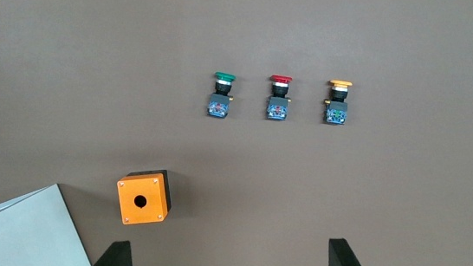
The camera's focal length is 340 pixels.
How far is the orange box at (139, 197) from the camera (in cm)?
57.6
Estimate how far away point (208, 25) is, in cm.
61.0
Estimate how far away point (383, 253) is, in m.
0.66
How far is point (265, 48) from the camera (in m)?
0.62
